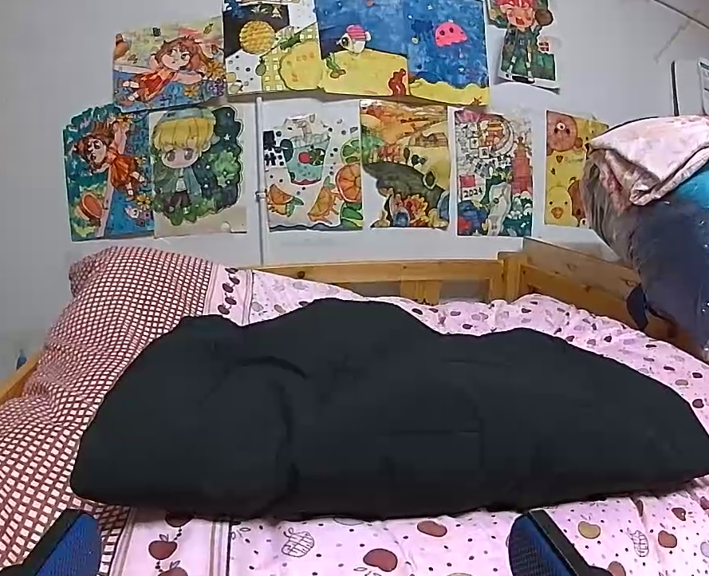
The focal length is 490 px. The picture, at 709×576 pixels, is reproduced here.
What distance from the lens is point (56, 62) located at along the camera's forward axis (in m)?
1.087

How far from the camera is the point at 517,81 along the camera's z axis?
4.409ft

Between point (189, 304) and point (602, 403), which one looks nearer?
point (602, 403)

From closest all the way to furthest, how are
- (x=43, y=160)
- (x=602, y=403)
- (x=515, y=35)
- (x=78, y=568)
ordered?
(x=78, y=568) < (x=602, y=403) < (x=43, y=160) < (x=515, y=35)

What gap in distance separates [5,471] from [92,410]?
0.120 meters

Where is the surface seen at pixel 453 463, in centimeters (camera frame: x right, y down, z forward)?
(6.4, 10.8, 29.1)

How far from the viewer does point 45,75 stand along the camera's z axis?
3.569 feet

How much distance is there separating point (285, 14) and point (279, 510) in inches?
50.35

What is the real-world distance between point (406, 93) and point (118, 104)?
77.4cm

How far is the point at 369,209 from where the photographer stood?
1.348m

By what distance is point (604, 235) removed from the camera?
40.47 inches

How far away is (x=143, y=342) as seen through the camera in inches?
22.81

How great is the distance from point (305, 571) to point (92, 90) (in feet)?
4.340

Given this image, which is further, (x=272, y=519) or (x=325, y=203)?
(x=325, y=203)

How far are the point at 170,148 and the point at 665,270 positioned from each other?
1165mm

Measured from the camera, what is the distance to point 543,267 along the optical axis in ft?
4.189

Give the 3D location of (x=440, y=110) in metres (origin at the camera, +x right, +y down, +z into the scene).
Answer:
(0.248, -0.508, 1.325)

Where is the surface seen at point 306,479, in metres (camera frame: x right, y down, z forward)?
(-0.027, 0.110, 0.270)

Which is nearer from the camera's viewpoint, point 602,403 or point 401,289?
point 602,403

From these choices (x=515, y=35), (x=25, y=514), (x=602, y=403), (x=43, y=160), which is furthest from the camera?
(x=515, y=35)

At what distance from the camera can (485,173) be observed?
1.388m

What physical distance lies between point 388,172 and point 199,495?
3.874 feet

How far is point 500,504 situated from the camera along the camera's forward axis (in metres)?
0.312
